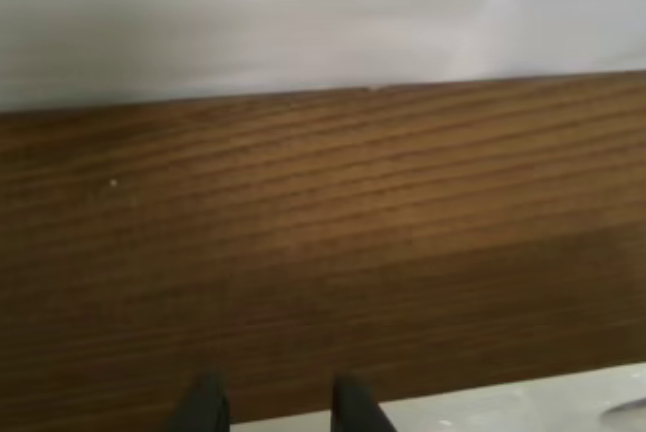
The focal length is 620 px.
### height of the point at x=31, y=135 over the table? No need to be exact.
0 centimetres

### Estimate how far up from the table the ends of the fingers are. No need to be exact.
11 centimetres

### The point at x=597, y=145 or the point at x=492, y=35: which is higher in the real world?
the point at x=492, y=35

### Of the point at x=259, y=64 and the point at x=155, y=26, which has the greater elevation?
the point at x=155, y=26

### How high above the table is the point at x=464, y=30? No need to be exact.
3 centimetres

